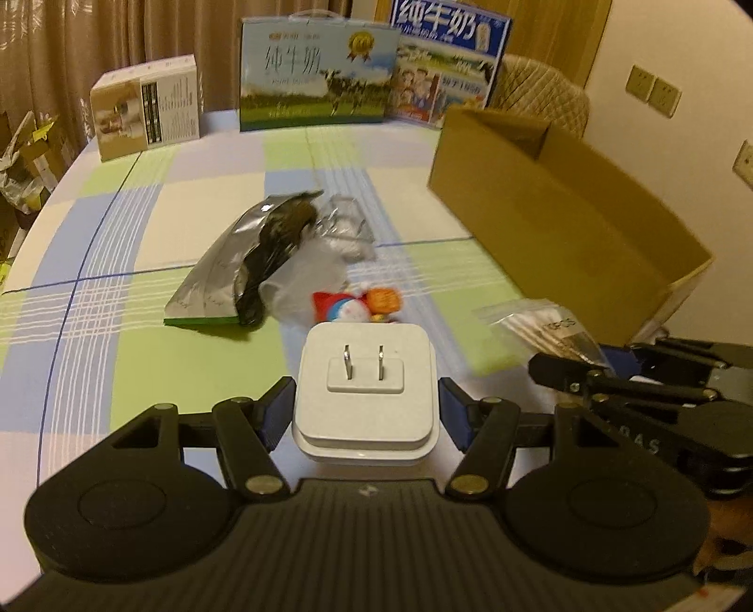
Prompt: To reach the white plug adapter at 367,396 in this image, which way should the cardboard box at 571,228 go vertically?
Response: down

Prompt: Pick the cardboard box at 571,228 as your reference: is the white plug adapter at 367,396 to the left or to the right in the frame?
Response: left

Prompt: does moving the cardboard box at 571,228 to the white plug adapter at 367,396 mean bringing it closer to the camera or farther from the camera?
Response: closer

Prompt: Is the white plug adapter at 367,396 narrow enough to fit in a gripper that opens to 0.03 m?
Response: No

